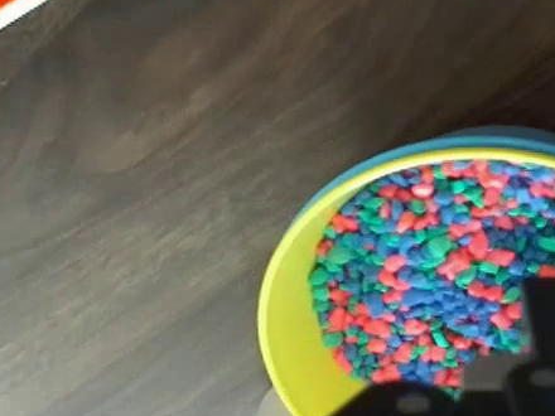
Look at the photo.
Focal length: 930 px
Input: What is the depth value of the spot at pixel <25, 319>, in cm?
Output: 50.1 cm
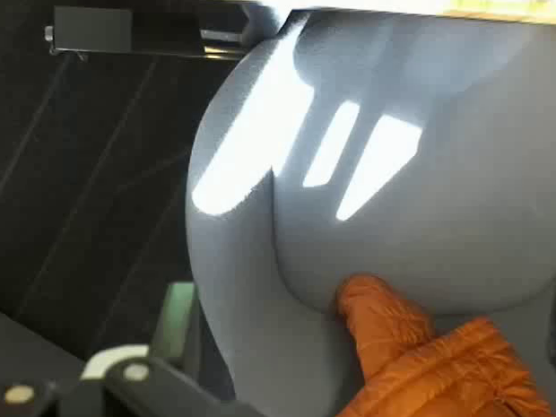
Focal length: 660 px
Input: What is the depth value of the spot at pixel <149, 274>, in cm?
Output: 133.3 cm
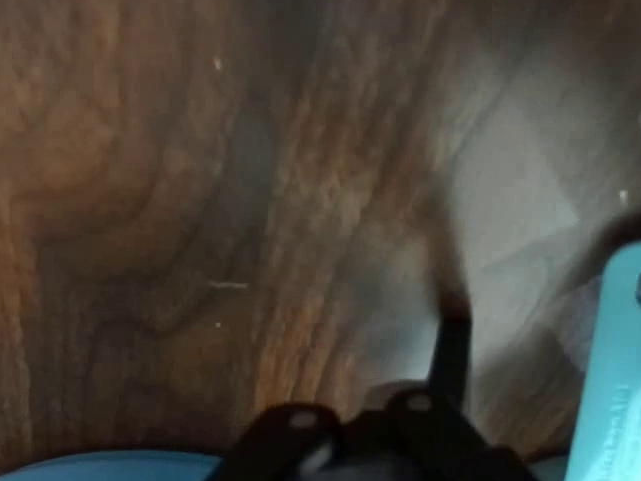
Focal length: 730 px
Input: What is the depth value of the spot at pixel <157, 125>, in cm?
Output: 12.7 cm
